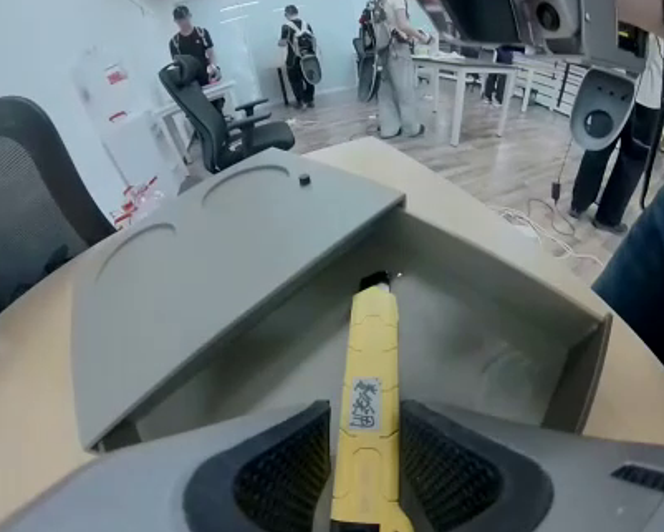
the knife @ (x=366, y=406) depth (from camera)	10 cm
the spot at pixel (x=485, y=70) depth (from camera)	168 cm
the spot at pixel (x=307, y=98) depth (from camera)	370 cm
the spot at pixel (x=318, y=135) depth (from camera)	270 cm
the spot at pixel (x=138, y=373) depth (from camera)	11 cm
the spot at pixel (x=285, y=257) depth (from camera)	15 cm
